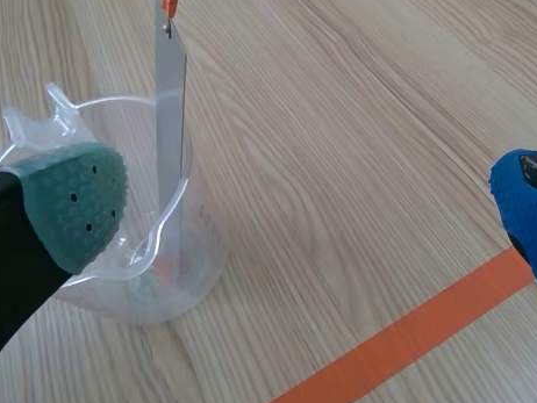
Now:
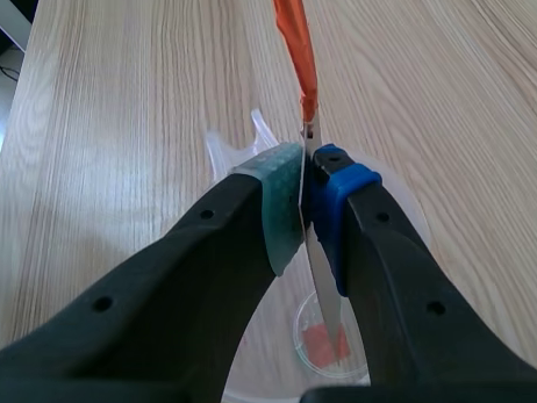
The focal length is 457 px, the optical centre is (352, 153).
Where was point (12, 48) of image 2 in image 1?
out of view
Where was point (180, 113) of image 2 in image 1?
[18, 110]
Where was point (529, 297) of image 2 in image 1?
[332, 195]
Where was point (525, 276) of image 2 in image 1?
[329, 181]
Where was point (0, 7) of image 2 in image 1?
out of view
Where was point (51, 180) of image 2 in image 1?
out of view
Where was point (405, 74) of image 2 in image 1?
[228, 48]
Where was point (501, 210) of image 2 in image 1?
[309, 137]
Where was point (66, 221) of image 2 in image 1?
out of view
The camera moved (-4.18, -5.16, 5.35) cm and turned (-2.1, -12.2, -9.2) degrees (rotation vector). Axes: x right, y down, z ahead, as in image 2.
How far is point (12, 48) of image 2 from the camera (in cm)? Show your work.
In image 1: out of view, so can't triangulate
Depth ≈ 191.3 cm
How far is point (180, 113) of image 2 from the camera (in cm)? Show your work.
In image 1: (18, 110)
Lens distortion: too large to triangulate
Depth ≈ 33.6 cm
